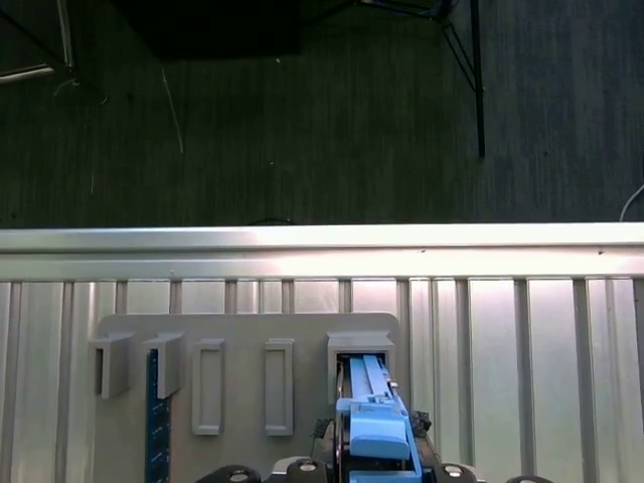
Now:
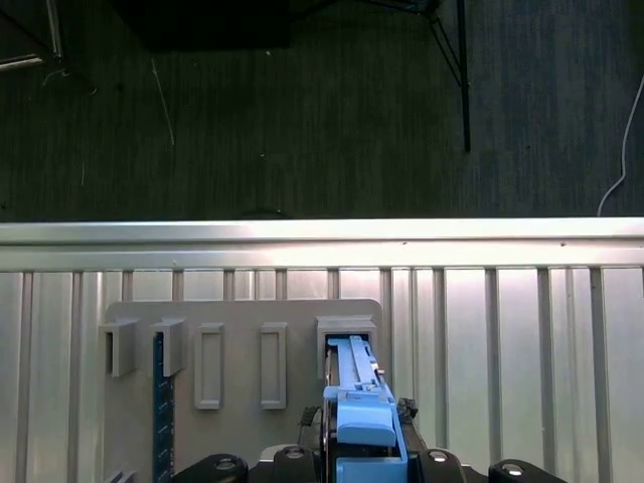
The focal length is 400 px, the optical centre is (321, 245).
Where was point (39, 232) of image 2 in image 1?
[29, 240]
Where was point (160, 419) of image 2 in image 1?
[154, 445]
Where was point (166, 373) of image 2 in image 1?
[161, 395]
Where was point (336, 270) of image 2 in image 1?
[348, 280]
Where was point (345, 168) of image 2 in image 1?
[356, 176]
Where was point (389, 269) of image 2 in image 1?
[407, 279]
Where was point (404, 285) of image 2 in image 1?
[423, 297]
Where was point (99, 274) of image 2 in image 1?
[91, 284]
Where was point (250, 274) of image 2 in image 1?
[253, 285]
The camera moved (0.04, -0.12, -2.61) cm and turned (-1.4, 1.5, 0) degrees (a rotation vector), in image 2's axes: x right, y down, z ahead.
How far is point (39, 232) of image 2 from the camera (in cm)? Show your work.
Match in image 1: (29, 240)
Lens distortion: small
With the camera's turn undone = (29, 240) rotated by (1.4, -1.5, 0) degrees = (12, 230)
Shift in x = 12 - 39 = -27 px
Pixels from centre = 12 - 321 = -309 px
Depth = (focal length × move right - pixels from centre × move ahead) / shift = (400 × 0.04 - (-309) × (-2.61)) / (-27) = (16 - 806.49) / (-27) = -790.49 / (-27) = 29.3 cm
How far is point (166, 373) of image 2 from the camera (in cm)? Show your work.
Match in image 1: (161, 395)
Lens distortion: small
With the camera's turn undone = (161, 395) rotated by (1.4, -1.5, 0) degrees = (150, 386)
Shift in x = 150 - 166 = -16 px
Pixels from centre = 150 - 321 = -171 px
Depth = (focal length × move right - pixels from centre × move ahead) / shift = (400 × 0.04 - (-171) × (-2.61)) / (-16) = (16 - 446.31) / (-16) = -430.31 / (-16) = 26.9 cm
